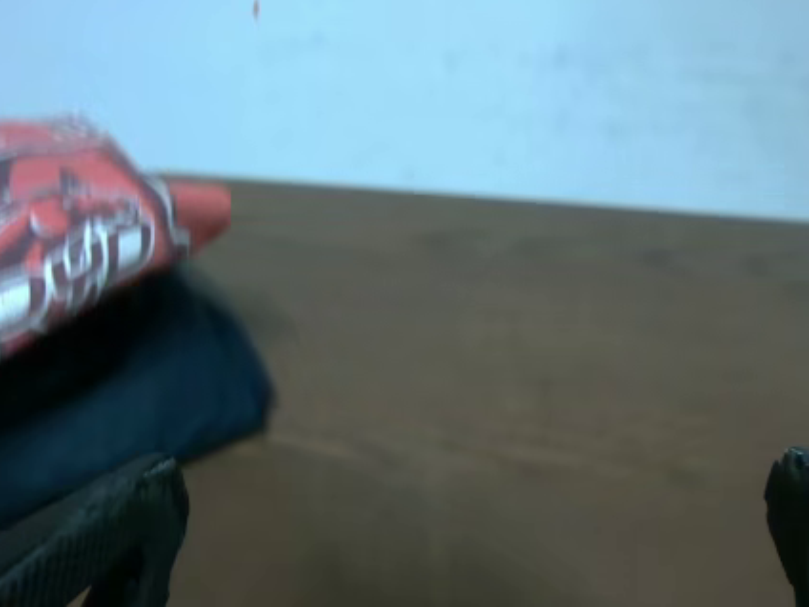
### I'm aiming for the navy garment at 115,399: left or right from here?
Left

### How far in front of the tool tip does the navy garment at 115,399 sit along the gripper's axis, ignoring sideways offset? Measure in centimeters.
15.7 cm

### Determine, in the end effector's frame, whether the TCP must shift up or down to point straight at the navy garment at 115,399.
Down

